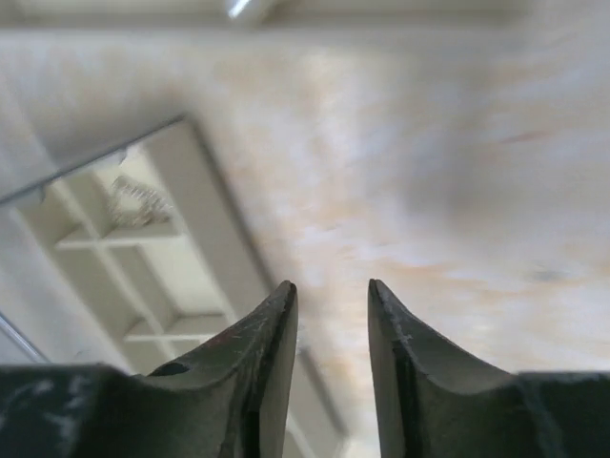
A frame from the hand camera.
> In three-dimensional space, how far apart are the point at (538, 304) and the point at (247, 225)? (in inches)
Somewhere around 5.5in.
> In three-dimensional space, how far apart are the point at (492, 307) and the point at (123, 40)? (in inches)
Somewhere around 7.8in.
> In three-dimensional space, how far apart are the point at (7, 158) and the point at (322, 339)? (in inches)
Somewhere around 9.5in.
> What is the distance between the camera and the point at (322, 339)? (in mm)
Around 236mm.
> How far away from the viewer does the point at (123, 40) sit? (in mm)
It's 189mm away.
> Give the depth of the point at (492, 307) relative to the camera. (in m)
The point at (492, 307) sits about 0.169m away.
